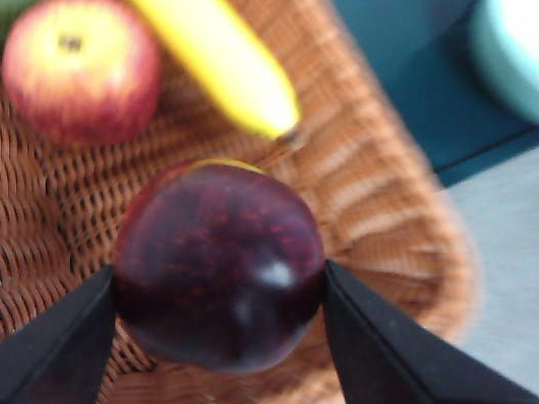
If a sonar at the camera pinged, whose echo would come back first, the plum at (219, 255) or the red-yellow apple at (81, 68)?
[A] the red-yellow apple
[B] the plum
B
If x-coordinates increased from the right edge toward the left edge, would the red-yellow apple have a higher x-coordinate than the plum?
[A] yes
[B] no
A
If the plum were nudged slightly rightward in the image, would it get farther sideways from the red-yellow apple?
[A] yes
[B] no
A
